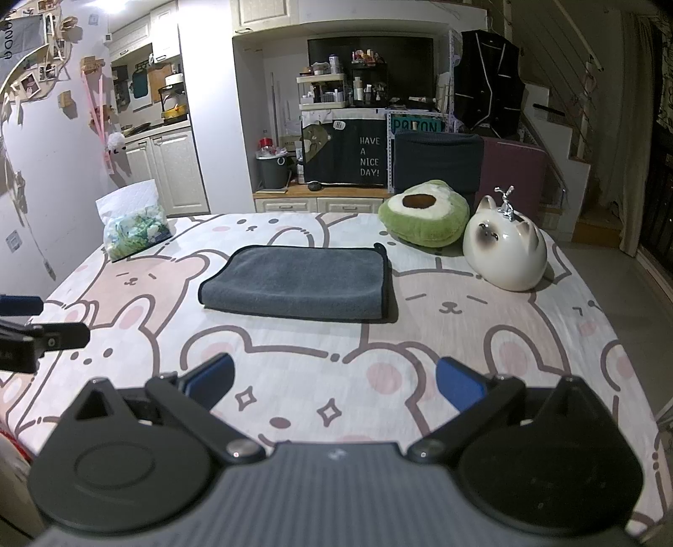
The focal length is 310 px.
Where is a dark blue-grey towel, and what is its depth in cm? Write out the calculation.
Location: (281, 282)
Endpoints: (201, 284), (388, 281)
Size in the image = sqrt((388 - 201)**2 + (284 - 281)**2) = 187 px
Real size ~ 29.6 cm
Depth = focal length * real size / size in the image = 310 * 29.6 / 187 = 49.1 cm
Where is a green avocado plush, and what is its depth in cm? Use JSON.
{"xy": [428, 215], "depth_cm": 53.0}
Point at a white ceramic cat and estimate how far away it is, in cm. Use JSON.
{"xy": [503, 249], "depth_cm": 44.4}
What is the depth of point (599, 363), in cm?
32.5
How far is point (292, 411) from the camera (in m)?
0.330
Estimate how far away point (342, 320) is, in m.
0.443
